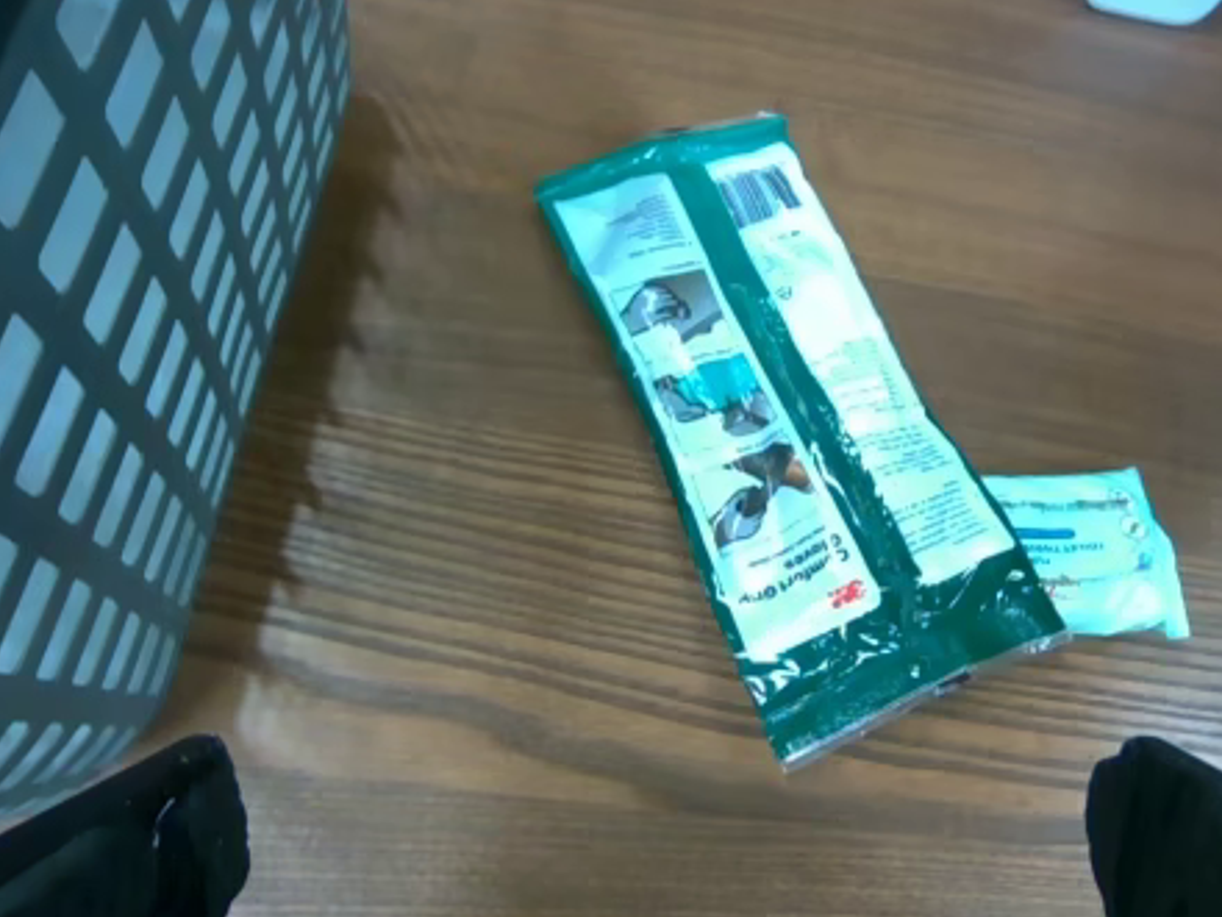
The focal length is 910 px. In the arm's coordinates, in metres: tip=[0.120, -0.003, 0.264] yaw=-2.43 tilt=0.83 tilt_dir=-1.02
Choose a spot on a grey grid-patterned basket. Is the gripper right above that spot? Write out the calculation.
Grey grid-patterned basket: at (20, 426)
Going straight down, the gripper lands at: (554, 797)
Error right in the picture ≈ -0.125 m
Error up in the picture ≈ 0.072 m
Picture right, in the arm's axes = (cos(yaw), sin(yaw)) = (cos(-2.43), sin(-2.43)) = (-0.757, -0.653)
Picture up, in the arm's axes = (-sin(yaw), cos(yaw)) = (0.653, -0.757)
Move = error right × picture right + error up × picture up = -0.125 × (-0.757, -0.653) + 0.072 × (0.653, -0.757) = (0.142, 0.027) m
New position = tip + move = (0.120, -0.003) + (0.142, 0.027) = (0.262, 0.024) m
Length of the move = √(0.142² + 0.027²) = 0.145 m
Lined up (within 0.02 m)? 0.145 ≥ 0.02, so no
